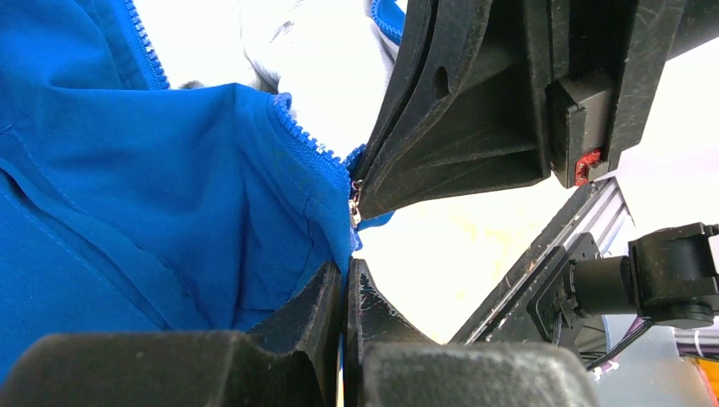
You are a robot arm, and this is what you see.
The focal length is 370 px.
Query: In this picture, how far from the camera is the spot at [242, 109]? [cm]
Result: 16.9 cm.
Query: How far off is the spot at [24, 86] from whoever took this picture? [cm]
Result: 13.0 cm.
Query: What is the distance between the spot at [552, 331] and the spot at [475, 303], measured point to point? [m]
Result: 0.117 m.
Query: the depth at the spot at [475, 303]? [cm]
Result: 33.1 cm.
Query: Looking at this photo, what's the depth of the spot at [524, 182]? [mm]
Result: 136 mm.
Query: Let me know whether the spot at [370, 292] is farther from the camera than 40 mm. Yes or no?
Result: Yes.
